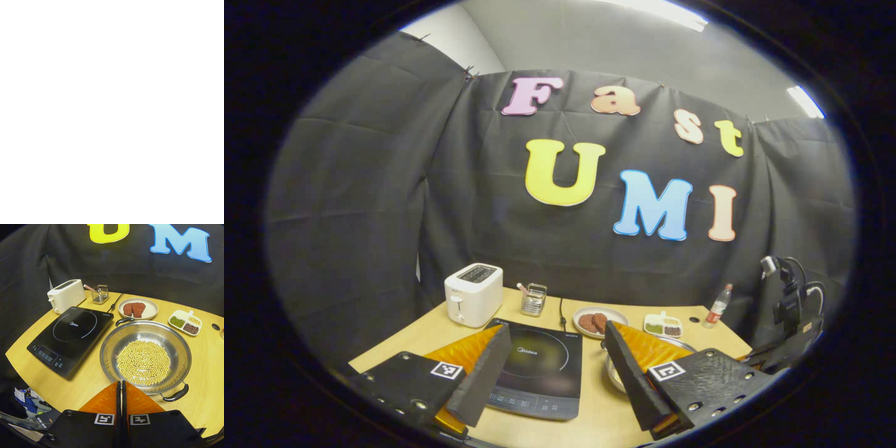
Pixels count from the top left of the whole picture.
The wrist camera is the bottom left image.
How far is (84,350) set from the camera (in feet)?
1.175

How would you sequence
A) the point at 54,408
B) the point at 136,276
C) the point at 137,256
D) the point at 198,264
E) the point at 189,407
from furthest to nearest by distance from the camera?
the point at 136,276, the point at 137,256, the point at 198,264, the point at 54,408, the point at 189,407

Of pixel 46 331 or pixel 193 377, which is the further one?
pixel 46 331

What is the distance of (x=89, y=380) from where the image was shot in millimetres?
327

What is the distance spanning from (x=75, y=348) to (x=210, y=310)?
2.512ft

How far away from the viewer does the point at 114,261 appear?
0.558m

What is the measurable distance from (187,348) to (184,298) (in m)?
0.441

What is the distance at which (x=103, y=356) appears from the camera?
313mm

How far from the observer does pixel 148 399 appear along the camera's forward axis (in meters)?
0.091

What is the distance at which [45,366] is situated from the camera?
0.377m

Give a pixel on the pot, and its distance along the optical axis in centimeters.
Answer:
(145, 357), 35.6 centimeters

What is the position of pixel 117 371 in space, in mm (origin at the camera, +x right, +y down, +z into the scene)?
(15, 123, 333)

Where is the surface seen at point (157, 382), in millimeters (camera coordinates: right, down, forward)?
(132, 158, 288)

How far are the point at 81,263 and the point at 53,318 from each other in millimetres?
503

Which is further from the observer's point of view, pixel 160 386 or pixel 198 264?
pixel 198 264

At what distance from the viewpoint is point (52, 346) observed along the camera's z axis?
380 mm

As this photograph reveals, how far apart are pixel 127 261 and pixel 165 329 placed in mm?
513

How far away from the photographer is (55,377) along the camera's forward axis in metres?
0.343
